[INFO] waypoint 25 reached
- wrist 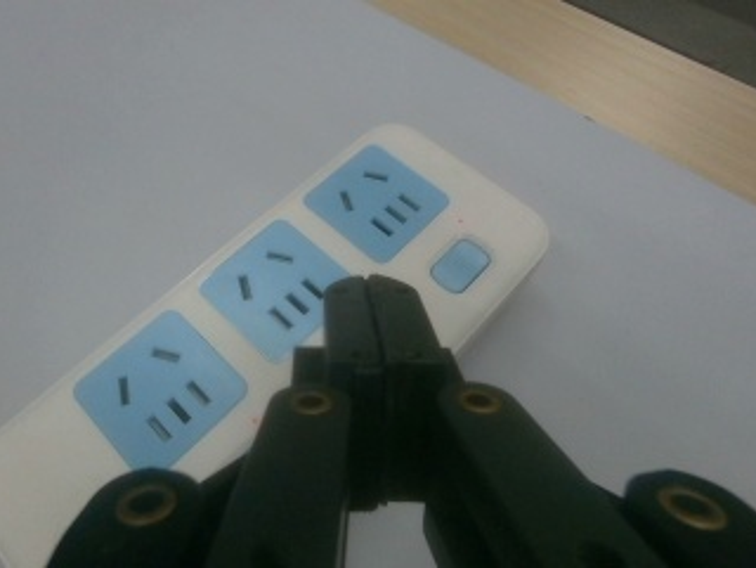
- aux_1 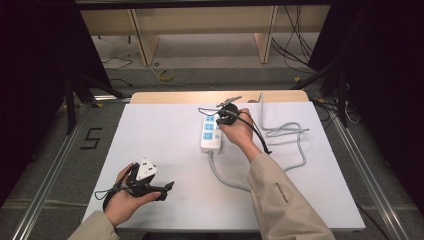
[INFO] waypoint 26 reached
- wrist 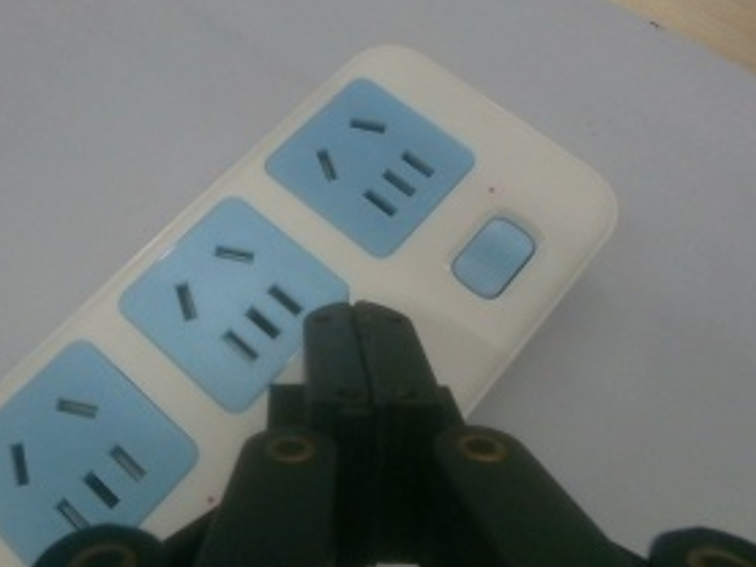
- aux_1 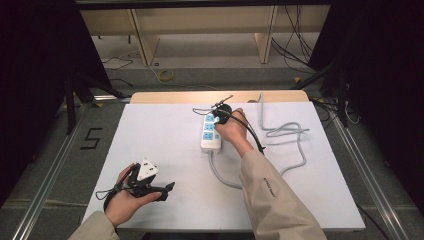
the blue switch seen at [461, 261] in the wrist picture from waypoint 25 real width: 1.1 cm.
